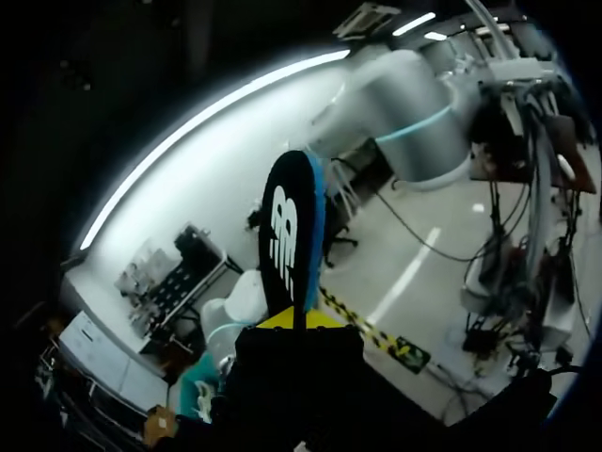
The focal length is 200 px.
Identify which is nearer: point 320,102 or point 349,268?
point 349,268

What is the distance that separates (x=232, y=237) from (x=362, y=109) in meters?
2.90

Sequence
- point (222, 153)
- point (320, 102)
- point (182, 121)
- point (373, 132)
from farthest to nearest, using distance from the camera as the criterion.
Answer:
point (320, 102) > point (222, 153) > point (182, 121) > point (373, 132)

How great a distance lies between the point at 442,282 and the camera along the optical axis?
116.3 centimetres

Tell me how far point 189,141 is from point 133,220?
59.39 inches

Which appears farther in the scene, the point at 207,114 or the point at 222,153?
the point at 222,153

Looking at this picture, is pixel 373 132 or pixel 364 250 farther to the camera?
pixel 364 250

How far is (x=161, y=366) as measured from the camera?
6.863ft

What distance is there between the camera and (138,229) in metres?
2.28

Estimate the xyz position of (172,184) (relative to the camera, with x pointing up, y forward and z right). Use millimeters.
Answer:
(705, 2426, -1927)

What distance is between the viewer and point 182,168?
244.9 cm

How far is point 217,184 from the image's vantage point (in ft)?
8.79

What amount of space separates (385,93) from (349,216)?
109.35 inches

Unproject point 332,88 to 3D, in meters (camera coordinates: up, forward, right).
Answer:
(2.815, 3.157, 0.582)

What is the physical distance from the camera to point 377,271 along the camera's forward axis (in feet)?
5.60

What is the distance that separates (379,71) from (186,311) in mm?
3587

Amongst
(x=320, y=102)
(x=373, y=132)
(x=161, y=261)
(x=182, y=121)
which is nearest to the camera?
(x=373, y=132)

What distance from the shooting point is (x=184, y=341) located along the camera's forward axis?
2.51 m

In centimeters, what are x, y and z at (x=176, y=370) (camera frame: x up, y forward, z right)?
(-227.6, 215.9, -207.5)

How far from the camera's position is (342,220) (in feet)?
9.51

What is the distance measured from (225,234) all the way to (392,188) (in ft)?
8.40

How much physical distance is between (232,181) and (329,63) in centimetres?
326.2

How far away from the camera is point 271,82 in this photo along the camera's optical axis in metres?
2.74
